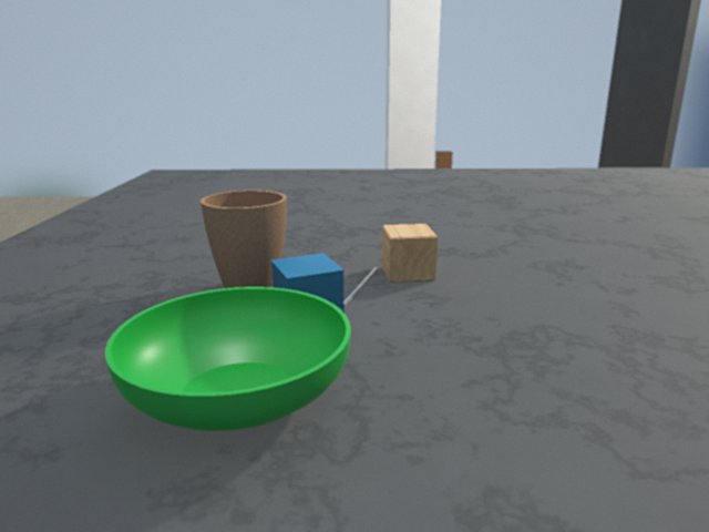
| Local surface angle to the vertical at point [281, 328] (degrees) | 44 deg |
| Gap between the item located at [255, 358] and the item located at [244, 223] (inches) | 2.5 inches |
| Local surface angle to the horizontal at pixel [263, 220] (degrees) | 86 deg |
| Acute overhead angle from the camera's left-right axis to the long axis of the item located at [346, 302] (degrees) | 71 deg |
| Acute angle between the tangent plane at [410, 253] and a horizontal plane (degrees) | 90 deg |
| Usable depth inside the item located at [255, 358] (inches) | 1.3 inches |
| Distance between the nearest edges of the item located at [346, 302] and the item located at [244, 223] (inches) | 2.3 inches |
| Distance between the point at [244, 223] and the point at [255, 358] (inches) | 4.1 inches |
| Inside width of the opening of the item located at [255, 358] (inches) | 4.4 inches |
